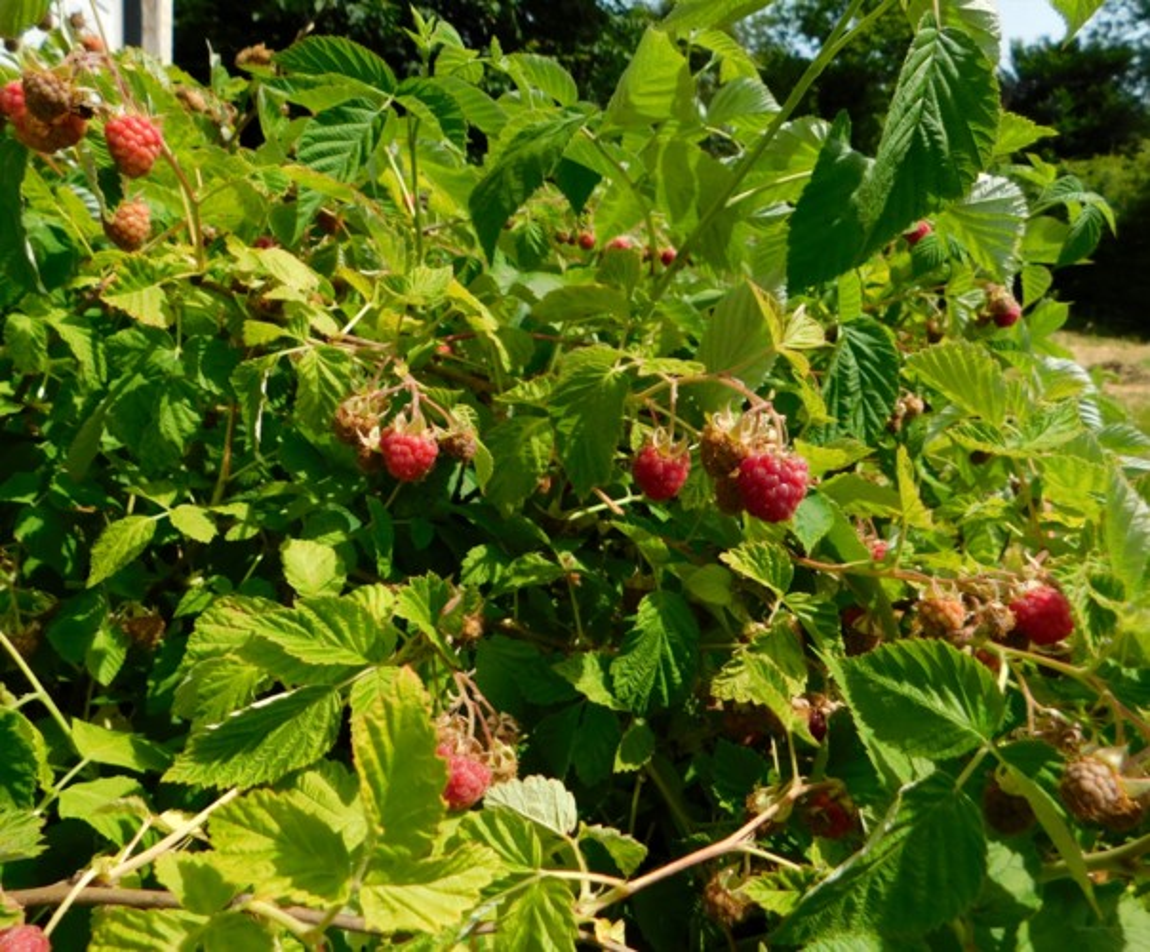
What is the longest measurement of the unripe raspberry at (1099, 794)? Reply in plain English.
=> The true length of the unripe raspberry at (1099, 794), not its pixel size, is 0.9 in.
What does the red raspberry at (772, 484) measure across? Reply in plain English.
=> Measured across, the red raspberry at (772, 484) comes to 0.8 in.
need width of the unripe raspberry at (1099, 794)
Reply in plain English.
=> The width across the unripe raspberry at (1099, 794) works out to 0.6 in.
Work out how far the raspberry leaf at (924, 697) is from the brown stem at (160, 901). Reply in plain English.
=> The segment joining the raspberry leaf at (924, 697) and the brown stem at (160, 901) has a length of 7.9 in.
